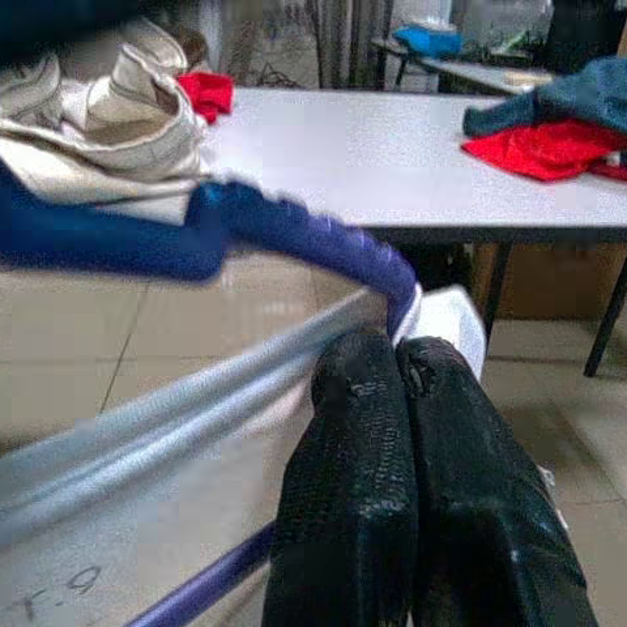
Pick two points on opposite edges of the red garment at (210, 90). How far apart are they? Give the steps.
Actual size ≈ 6.0 cm
Opposite edges: (200, 72), (224, 114)
Apparent size = √((224 − 200)² + (114 − 72)²) = 48 px
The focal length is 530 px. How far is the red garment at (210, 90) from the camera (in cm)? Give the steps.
Distance from the camera = focal length × actual size / apparent size = 530 × 6.0 / 48 = 66.2 cm
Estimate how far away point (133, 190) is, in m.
0.425
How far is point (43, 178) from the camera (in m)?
0.384
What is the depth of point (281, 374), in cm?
9.5
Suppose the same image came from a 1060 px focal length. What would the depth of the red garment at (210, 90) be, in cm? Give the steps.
Distance from the camera = focal length × actual size / apparent size = 1060 × 6.0 / 48 = 132.5 cm
